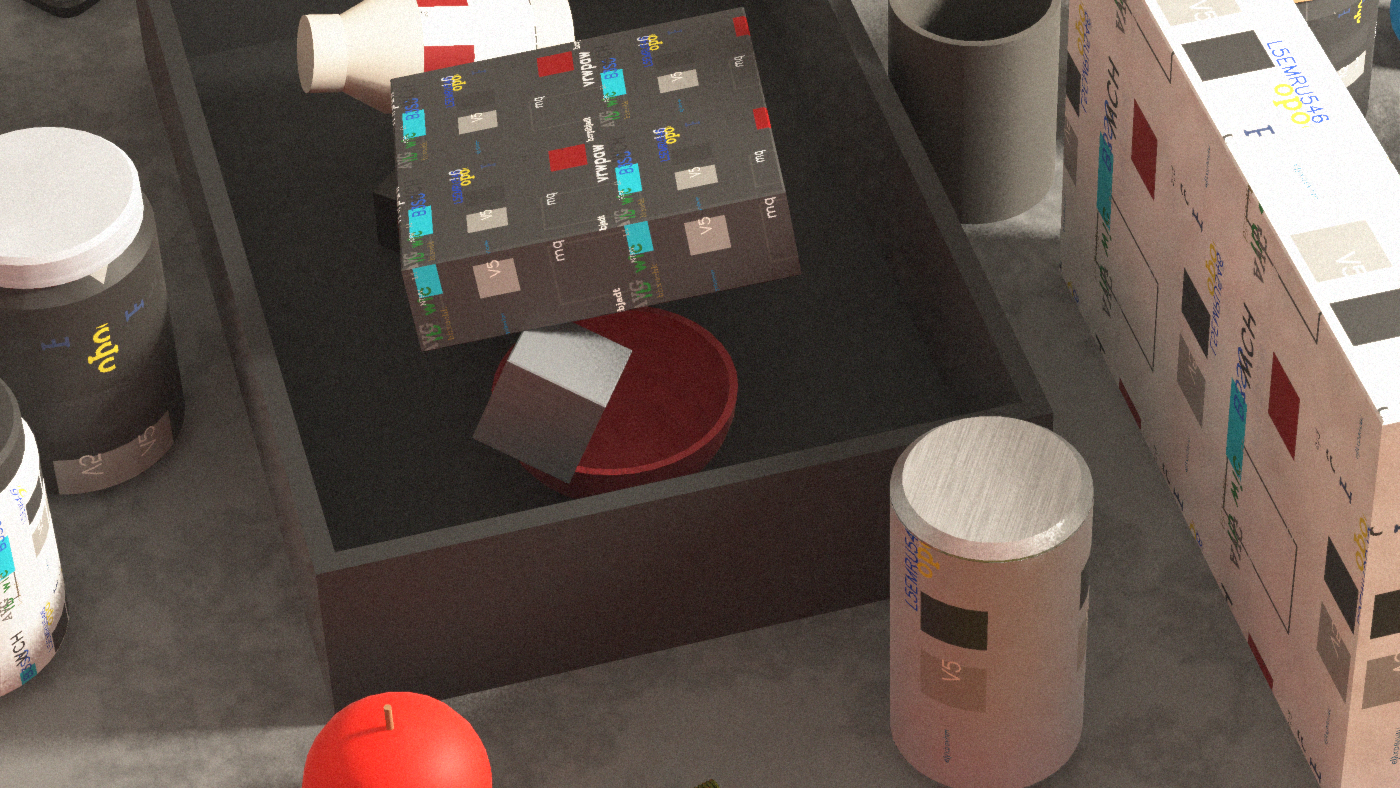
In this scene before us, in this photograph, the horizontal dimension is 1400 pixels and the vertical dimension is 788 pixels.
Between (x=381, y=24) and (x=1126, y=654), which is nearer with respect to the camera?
(x=1126, y=654)

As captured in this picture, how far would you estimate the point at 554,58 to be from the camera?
61.34 inches

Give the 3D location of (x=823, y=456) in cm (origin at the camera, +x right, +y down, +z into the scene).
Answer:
(4.2, 2.1, 142.6)

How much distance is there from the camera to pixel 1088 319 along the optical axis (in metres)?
1.574

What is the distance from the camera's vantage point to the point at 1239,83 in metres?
1.388

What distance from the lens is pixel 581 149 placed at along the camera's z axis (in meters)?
1.493

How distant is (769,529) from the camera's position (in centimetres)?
143.9

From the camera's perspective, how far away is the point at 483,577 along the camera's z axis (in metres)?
1.416

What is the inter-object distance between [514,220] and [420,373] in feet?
0.418

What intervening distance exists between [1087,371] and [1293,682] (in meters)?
0.189

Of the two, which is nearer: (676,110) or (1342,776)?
(1342,776)

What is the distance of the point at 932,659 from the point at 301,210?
1.271 ft

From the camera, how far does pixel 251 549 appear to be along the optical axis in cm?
150.7

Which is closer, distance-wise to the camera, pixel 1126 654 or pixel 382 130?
pixel 1126 654

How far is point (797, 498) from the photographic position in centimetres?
143.2

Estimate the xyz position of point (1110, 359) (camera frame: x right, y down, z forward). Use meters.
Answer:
(0.153, -0.013, 1.555)

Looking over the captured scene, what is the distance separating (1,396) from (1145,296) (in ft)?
1.331
